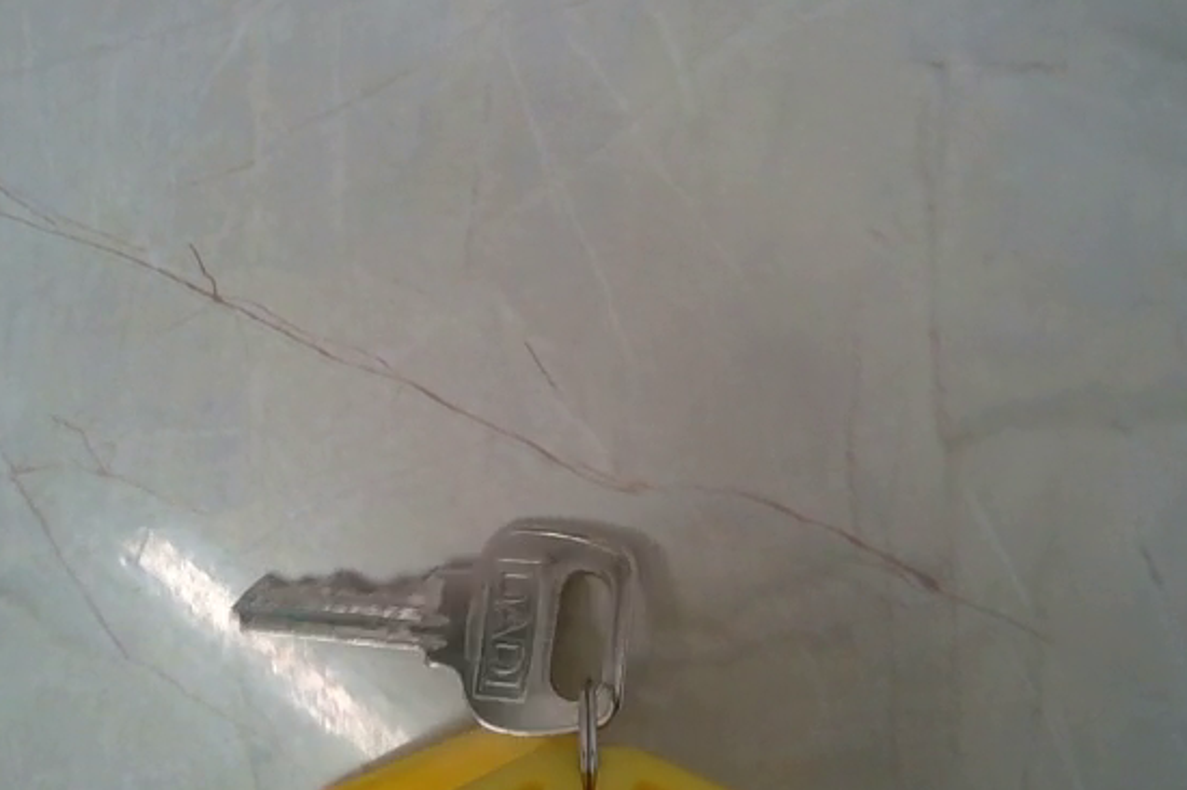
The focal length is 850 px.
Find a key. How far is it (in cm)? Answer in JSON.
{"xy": [482, 616], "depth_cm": 10.5}
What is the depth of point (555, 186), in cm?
10.2
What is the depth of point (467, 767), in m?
0.105
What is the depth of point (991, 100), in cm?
9.3
